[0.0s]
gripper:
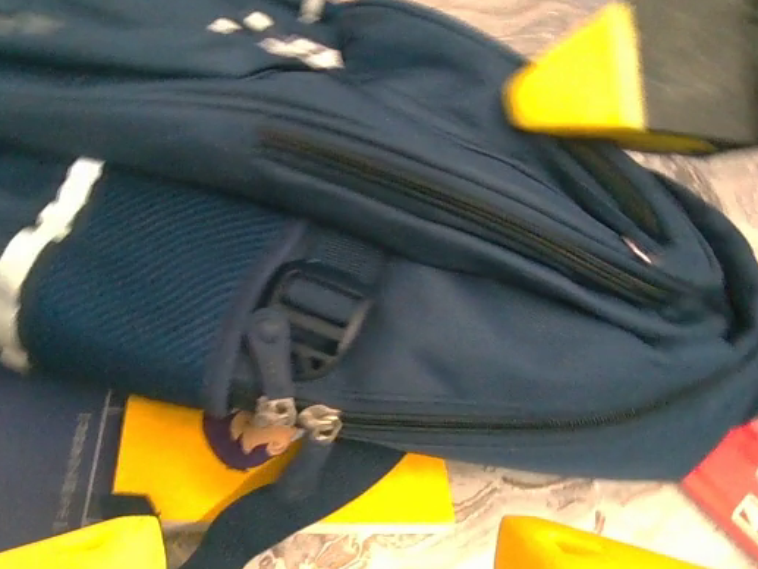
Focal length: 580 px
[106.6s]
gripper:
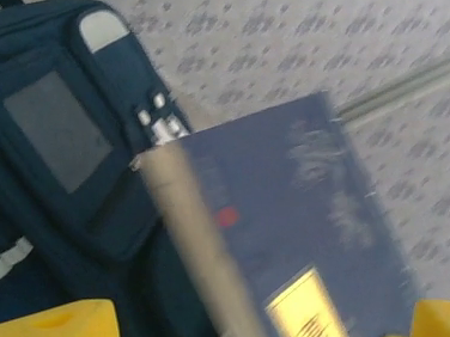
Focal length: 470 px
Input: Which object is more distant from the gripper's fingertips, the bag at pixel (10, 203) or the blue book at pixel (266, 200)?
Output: bag
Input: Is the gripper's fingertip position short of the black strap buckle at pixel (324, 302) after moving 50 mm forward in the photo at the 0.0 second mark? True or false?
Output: True.
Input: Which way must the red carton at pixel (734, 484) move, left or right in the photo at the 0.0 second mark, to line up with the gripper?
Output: left
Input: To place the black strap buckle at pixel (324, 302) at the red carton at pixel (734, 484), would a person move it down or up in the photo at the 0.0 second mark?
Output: down
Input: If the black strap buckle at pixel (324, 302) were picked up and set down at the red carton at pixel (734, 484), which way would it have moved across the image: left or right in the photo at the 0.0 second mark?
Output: right
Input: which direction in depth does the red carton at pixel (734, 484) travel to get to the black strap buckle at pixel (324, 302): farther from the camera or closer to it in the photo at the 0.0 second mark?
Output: closer
